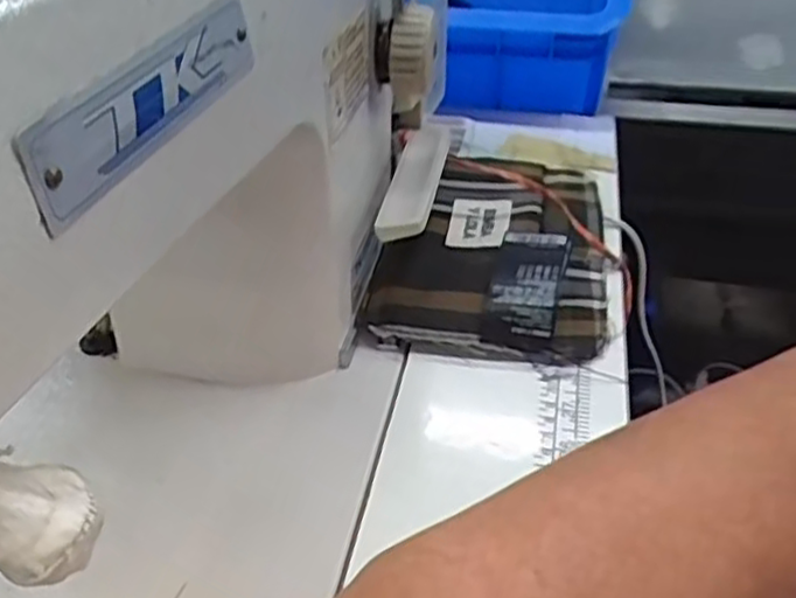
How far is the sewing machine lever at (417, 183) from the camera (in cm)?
42.6
